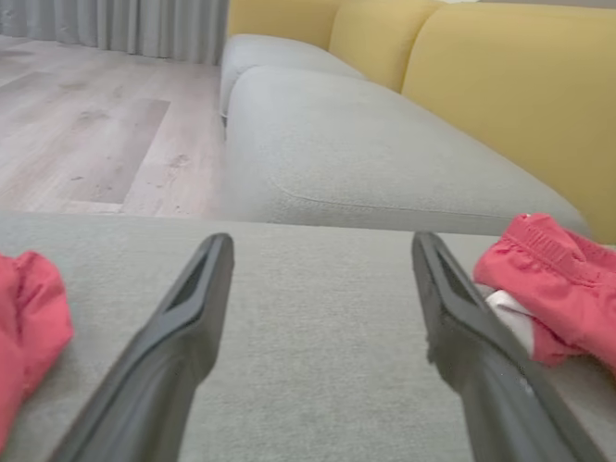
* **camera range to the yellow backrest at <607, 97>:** 30.3 in
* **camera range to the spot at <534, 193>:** 29.5 in
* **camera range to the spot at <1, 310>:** 7.8 in
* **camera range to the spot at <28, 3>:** 120.0 in
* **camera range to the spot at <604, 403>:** 10.4 in
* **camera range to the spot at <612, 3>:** 44.6 in
